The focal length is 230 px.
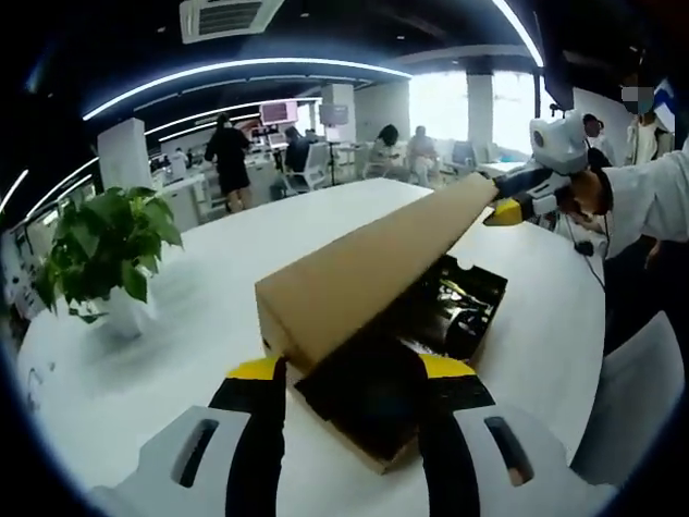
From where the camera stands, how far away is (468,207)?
0.611 feet

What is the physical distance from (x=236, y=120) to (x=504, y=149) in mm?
6662

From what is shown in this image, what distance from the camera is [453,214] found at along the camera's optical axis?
171 mm

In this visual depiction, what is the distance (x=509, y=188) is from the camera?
0.809 feet

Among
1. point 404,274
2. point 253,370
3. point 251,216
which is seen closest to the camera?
point 253,370

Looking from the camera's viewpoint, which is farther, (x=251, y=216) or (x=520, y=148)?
(x=520, y=148)

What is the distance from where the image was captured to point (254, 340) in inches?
13.10

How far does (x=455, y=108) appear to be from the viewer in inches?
151.06

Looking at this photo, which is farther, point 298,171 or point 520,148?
point 520,148

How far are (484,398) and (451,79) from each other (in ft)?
19.057

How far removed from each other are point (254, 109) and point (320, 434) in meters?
7.131

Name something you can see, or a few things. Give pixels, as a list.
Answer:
- plant (105,253)
- box (377,356)

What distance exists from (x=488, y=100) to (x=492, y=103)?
12.1 centimetres

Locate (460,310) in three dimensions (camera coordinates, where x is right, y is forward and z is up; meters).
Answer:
(0.149, 0.264, -0.068)

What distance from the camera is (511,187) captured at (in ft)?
0.804

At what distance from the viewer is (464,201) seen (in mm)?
193

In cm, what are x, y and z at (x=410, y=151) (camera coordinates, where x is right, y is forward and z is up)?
(101.2, 316.6, 164.2)

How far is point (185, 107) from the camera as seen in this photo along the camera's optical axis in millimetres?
3674
